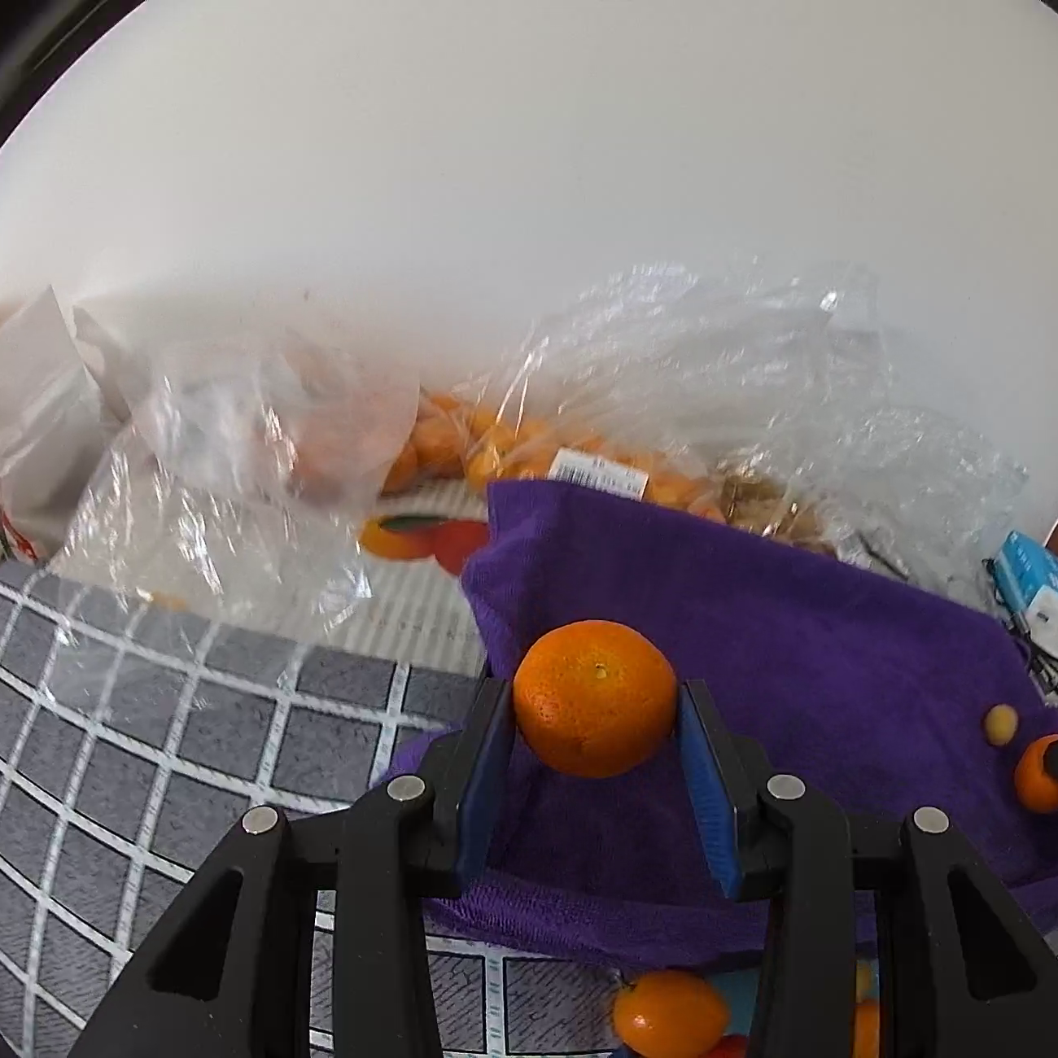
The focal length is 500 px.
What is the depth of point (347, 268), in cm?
29.3
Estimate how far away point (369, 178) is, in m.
0.25
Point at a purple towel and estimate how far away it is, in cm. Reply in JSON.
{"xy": [862, 681], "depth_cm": 24.3}
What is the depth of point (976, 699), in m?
0.25
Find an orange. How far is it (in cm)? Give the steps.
Location: (591, 688)
Endpoints: (513, 699), (675, 699)
Apparent size = 675 − 513 = 162 px
Real size ≈ 3.7 cm
Depth = focal length × real size / apparent size = 500 × 3.7 / 162 = 11.4 cm
